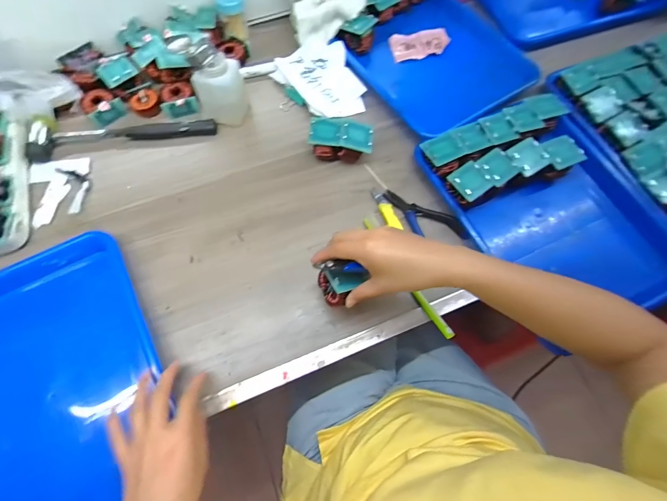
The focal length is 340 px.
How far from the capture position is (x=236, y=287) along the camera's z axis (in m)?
0.44

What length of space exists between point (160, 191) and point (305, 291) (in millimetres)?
262

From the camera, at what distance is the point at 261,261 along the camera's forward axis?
0.45 meters

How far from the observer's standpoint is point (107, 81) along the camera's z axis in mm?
509

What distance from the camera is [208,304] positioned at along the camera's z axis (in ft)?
1.43

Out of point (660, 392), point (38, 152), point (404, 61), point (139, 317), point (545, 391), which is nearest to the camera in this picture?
point (660, 392)

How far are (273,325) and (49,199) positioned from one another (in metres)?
0.37

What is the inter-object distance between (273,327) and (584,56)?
804 millimetres

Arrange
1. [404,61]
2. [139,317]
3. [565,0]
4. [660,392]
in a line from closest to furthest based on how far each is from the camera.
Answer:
1. [660,392]
2. [139,317]
3. [404,61]
4. [565,0]

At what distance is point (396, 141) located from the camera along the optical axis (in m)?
0.53

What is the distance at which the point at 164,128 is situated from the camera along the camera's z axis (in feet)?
1.67

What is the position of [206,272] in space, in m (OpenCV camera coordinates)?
(-0.169, 0.029, 0.448)

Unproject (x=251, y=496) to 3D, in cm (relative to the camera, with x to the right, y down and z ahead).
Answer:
(-26.0, 77.5, 106.4)

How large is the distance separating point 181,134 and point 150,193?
0.11 m

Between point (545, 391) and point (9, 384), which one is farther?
point (545, 391)

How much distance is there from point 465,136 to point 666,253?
30.5 centimetres

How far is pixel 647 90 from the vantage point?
587mm

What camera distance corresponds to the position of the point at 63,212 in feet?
1.55

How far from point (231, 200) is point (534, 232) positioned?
1.427 ft

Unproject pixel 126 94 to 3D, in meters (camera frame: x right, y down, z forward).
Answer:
(-0.329, -0.248, 0.535)

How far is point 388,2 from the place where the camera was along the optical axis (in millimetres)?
598

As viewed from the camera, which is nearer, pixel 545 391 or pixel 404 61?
pixel 404 61

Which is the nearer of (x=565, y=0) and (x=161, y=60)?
(x=161, y=60)
